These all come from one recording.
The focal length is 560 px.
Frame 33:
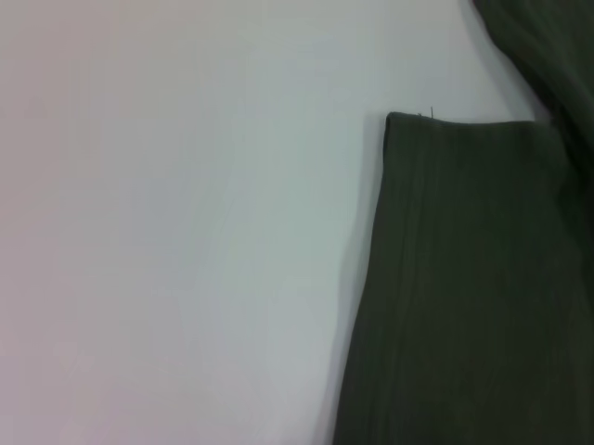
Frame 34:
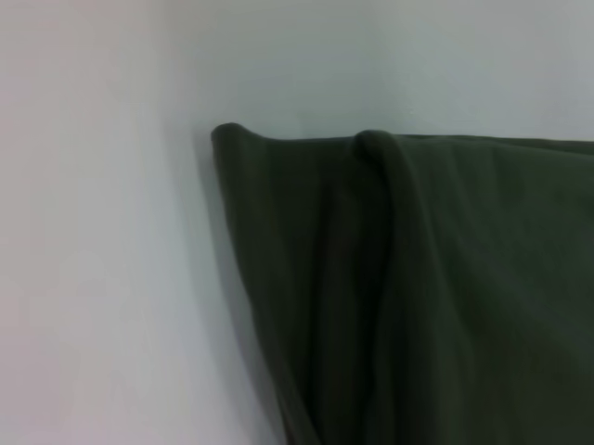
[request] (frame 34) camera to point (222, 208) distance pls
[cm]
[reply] 20.5 centimeters.
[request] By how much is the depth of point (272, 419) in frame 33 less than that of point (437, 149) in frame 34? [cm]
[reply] 4.7 centimeters.
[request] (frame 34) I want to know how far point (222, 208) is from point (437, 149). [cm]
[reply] 10.4 centimeters.
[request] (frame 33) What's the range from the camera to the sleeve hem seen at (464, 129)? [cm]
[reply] 26.5 centimeters.
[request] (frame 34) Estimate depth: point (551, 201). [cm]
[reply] 28.6 centimeters.
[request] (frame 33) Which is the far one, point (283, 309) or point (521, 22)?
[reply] Point (521, 22).
